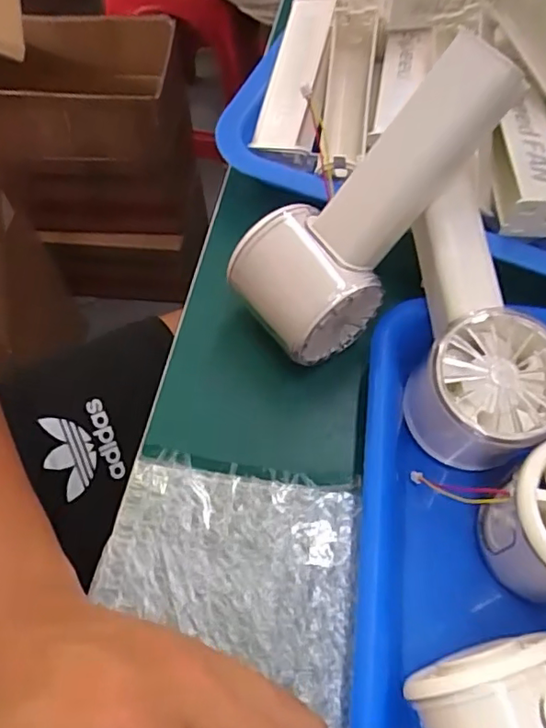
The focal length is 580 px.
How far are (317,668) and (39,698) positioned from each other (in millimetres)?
110

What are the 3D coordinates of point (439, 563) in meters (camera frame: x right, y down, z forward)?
(0.074, 0.088, 0.257)

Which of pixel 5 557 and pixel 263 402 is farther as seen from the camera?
pixel 263 402

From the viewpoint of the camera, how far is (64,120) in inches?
32.68

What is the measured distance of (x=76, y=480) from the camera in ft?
1.481

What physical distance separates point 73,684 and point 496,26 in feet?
1.146

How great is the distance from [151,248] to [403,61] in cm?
78.6

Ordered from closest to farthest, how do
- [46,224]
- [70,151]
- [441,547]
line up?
[441,547], [70,151], [46,224]

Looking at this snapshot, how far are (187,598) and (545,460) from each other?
15.4 centimetres

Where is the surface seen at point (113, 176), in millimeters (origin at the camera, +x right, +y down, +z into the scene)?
(-253, -298, 923)

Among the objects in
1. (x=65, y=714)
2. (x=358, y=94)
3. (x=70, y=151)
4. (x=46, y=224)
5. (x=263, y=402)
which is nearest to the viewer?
(x=65, y=714)

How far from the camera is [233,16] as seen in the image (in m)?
0.897

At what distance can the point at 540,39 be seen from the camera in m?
0.321

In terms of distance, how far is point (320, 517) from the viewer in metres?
0.263

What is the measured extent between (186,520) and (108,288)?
37.29 inches

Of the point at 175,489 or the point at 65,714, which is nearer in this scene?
the point at 65,714

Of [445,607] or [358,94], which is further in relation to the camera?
[358,94]

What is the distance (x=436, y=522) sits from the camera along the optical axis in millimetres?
263

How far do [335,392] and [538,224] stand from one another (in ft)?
0.429

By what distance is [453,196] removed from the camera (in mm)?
260

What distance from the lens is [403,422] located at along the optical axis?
10.76 inches

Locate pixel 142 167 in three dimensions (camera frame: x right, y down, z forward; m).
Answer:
(-0.205, -0.307, 0.908)

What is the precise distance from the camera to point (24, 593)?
21.5 centimetres
